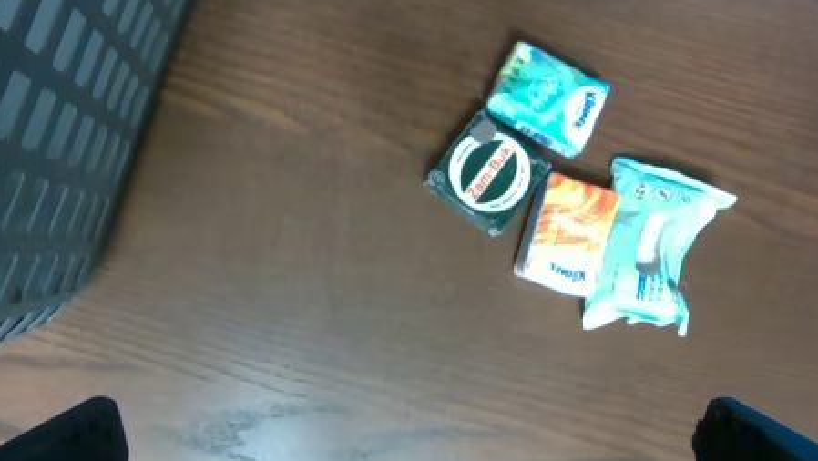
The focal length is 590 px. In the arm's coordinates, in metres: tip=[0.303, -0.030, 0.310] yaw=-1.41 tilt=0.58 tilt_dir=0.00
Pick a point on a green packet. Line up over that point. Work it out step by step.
Green packet: at (487, 175)
Spot straight below the gripper: (355, 324)
Offset right in the image ≈ 0.085 m
Offset up in the image ≈ 0.101 m
Image right, in the arm's axes = (cos(yaw), sin(yaw)) = (cos(-1.41), sin(-1.41)) = (0.160, -0.987)
Image up, in the arm's axes = (-sin(yaw), cos(yaw)) = (0.987, 0.160)
Move = offset right * image right + offset up * image up = 0.085 * (0.160, -0.987) + 0.101 * (0.987, 0.160) = (0.113, -0.068) m
Goal = tip + move = (0.303, -0.030) + (0.113, -0.068) = (0.416, -0.098) m
Distance to move = sqrt(0.113^2 + (-0.068)^2) = 0.132 m
Already lined up (within 0.02 m)? 0.132 >= 0.02, so no
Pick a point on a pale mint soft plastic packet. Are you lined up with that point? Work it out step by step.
Pale mint soft plastic packet: at (669, 204)
Spot straight below the gripper: (355, 324)
Offset right in the image ≈ 0.211 m
Offset up in the image ≈ 0.082 m
Image right, in the arm's axes = (cos(yaw), sin(yaw)) = (cos(-1.41), sin(-1.41)) = (0.160, -0.987)
Image up, in the arm's axes = (-sin(yaw), cos(yaw)) = (0.987, 0.160)
Move = offset right * image right + offset up * image up = 0.211 * (0.160, -0.987) + 0.082 * (0.987, 0.160) = (0.115, -0.195) m
Goal = tip + move = (0.303, -0.030) + (0.115, -0.195) = (0.418, -0.225) m
Distance to move = sqrt(0.115^2 + (-0.195)^2) = 0.226 m
Lined up (within 0.02 m)? 0.226 >= 0.02, so no
